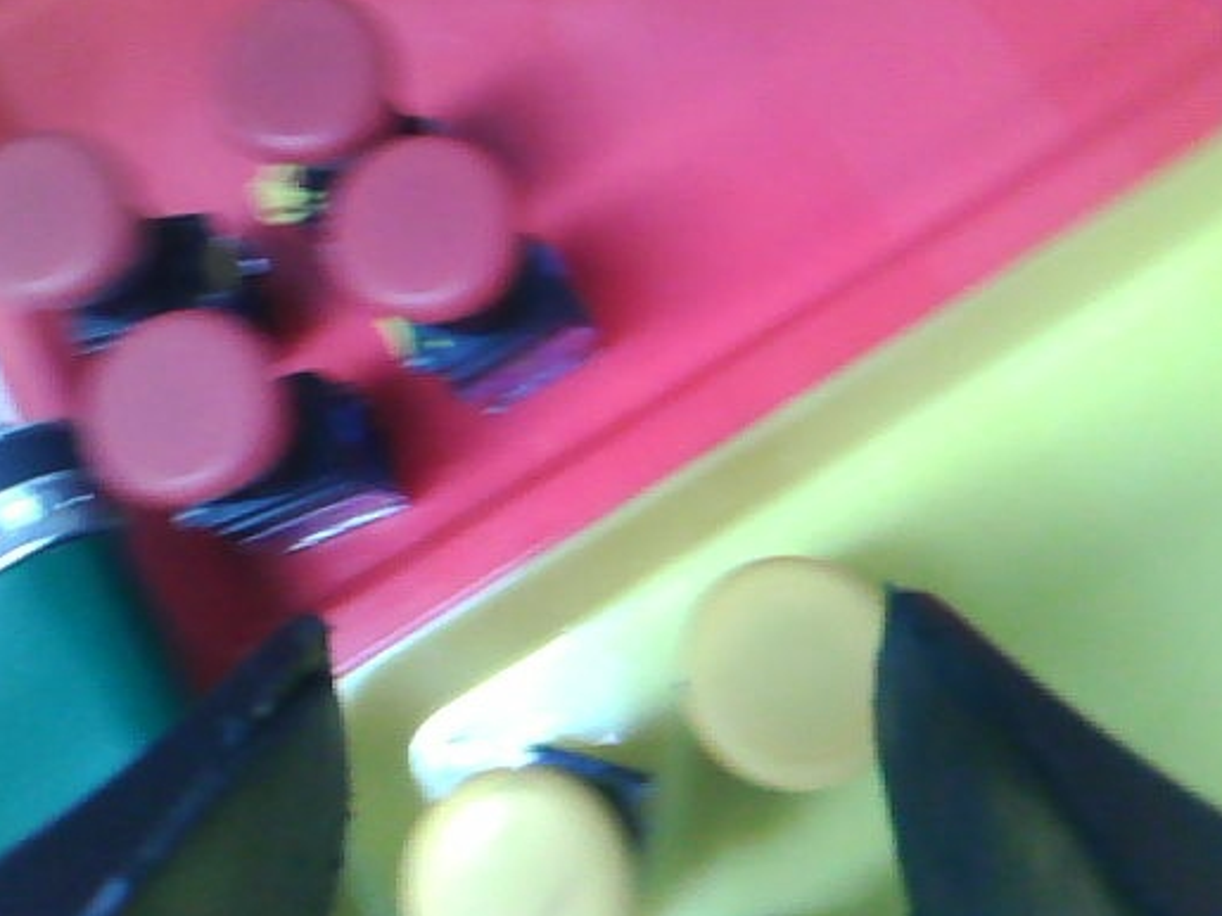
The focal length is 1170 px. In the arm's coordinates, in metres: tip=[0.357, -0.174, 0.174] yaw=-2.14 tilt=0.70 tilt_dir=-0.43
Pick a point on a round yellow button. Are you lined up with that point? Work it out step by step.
Round yellow button: at (516, 864)
Spot straight below the gripper: (685, 728)
Offset right in the picture ≈ -0.029 m
Offset up in the picture ≈ -0.021 m
Picture right, in the arm's axes = (cos(yaw), sin(yaw)) = (cos(-2.14), sin(-2.14)) = (-0.539, -0.842)
Picture up, in the arm's axes = (-sin(yaw), cos(yaw)) = (0.842, -0.539)
Move = offset right · picture right + offset up · picture up = -0.029 · (-0.539, -0.842) + (-0.021) · (0.842, -0.539) = (-0.002, 0.036) m
Target = tip + move = (0.357, -0.174) + (-0.002, 0.036) = (0.355, -0.138) m
Distance to move = √((-0.002)² + 0.036²) = 0.036 m
Lined up (within 0.02 m)? 0.036 ≥ 0.02, so no
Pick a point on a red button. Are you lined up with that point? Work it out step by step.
Red button: at (421, 219)
Spot straight below the gripper: (685, 728)
Offset right in the picture ≈ -0.045 m
Offset up in the picture ≈ 0.093 m
Picture right, in the arm's axes = (cos(yaw), sin(yaw)) = (cos(-2.14), sin(-2.14)) = (-0.539, -0.842)
Picture up, in the arm's axes = (-sin(yaw), cos(yaw)) = (0.842, -0.539)
Move = offset right · picture right + offset up · picture up = -0.045 · (-0.539, -0.842) + 0.093 · (0.842, -0.539) = (0.103, -0.012) m
Target = tip + move = (0.357, -0.174) + (0.103, -0.012) = (0.460, -0.186) m
Distance to move = √(0.103² + (-0.012)²) = 0.104 m
Lined up (within 0.02 m)? 0.104 ≥ 0.02, so no
